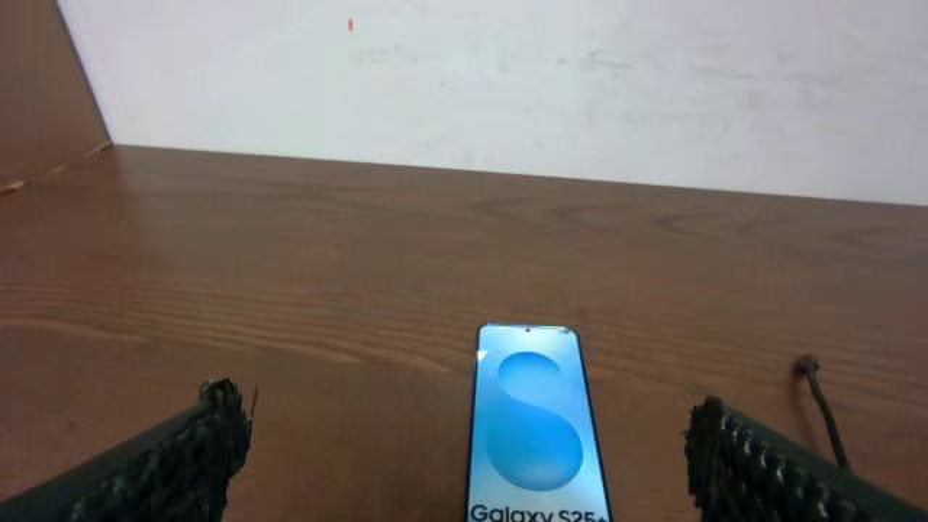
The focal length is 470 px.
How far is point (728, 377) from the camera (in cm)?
32.9
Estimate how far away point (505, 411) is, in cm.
28.8
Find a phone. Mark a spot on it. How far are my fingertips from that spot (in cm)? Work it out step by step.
Where the fingertips would meet: at (463, 428), depth ≈ 9.5 cm
Phone: at (537, 477), depth ≈ 25.2 cm
Forward = object depth − fingertip depth = 25.2 − 9.5 = 15.7 cm
Right of the fingertips ≈ 3.8 cm
Down from the fingertips ≈ 8.2 cm
Distance = √(forward² + right² + down²) = √(15.7² + 3.8² + 8.2²) = 18.1 cm
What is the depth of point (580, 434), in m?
0.276
